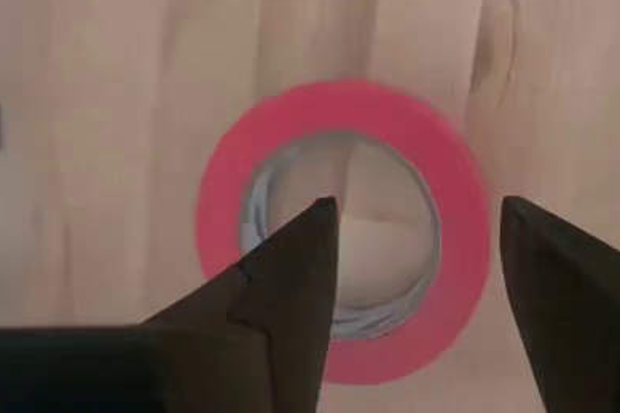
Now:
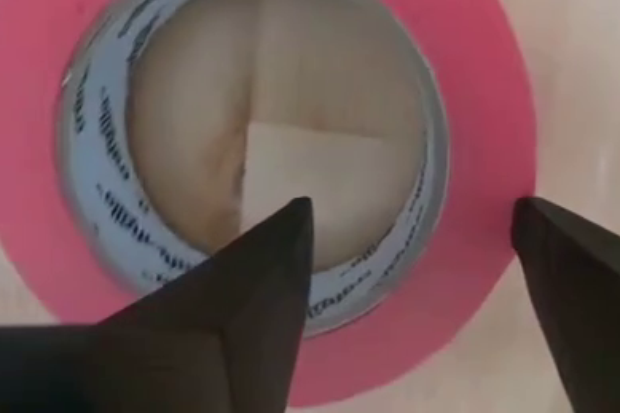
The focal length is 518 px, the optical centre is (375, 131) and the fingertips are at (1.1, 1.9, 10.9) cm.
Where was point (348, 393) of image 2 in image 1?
[372, 381]
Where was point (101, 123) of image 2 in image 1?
[255, 218]
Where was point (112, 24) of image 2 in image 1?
[267, 168]
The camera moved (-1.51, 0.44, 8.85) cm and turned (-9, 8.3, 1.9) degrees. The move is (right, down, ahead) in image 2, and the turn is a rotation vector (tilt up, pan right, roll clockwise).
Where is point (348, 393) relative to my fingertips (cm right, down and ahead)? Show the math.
Match in image 1: (372, 381)
Lens distortion: small
Corrected for the turn = (372, 381) rotated by (9, -8.3, -1.9) degrees = (305, 290)
Disparity in y = 290 - 393 = -103 px
Pixels from centre = 290 - 131 = 159 px
Depth = (focal length · move down - pixels from centre · move ahead) / disparity = (518 · 0.44 - 159 · 8.85) / (-103) = (227.92 - 1407.15) / (-103) = -1179.23 / (-103) = 11.4 cm
Right of the camera = (x - centre x) · depth / focal length = (348 - 375) · 11.4 / 518 = -0.6 cm
Down from the camera = (y - centre y) · depth / focal length = (393 - 131) · 11.4 / 518 = 5.8 cm
Offset = (right, down, depth) - fingertips = (-0.6, 5.8, 11.4) - (1.1, 1.9, 10.9) = (-1.7, 3.9, 0.5) cm
Would the fingertips close on that exact spot? no
